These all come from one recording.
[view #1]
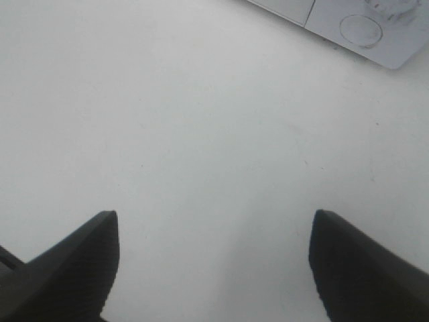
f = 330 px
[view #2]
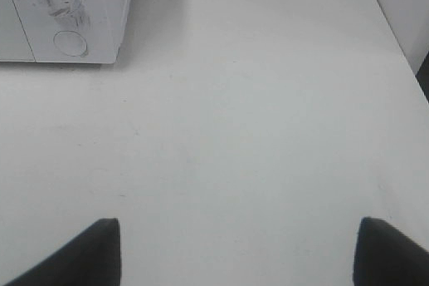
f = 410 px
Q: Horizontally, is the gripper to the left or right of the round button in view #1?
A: left
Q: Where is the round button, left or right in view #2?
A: left
